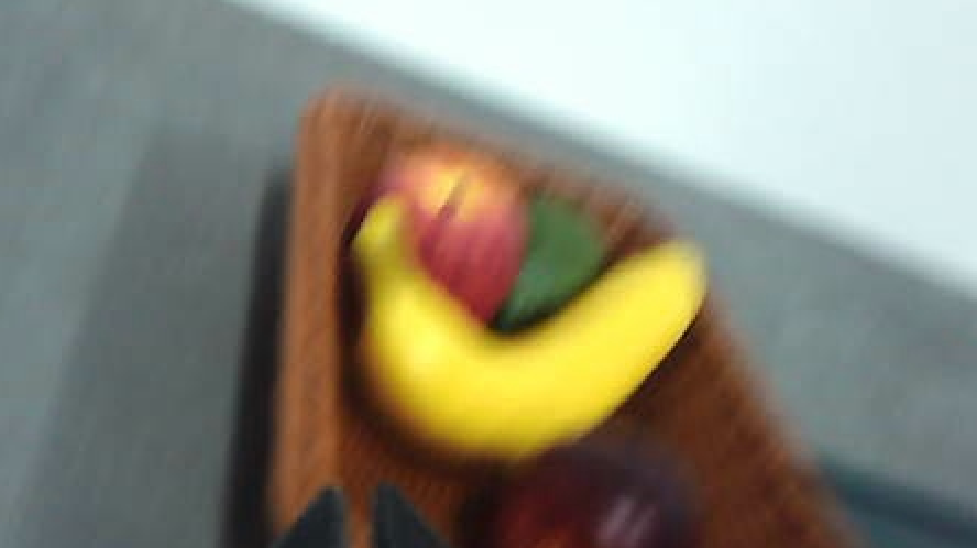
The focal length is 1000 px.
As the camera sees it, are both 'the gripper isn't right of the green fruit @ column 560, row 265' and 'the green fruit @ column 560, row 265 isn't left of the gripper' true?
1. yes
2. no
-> 1
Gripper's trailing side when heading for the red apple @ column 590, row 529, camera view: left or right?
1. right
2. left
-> 2
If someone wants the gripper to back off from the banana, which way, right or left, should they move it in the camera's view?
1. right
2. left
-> 2
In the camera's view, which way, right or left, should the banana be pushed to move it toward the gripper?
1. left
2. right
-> 1
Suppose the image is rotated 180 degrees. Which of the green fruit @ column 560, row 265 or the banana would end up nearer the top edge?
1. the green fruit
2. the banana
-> 2
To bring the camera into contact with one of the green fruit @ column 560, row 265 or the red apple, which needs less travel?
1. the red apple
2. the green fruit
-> 1
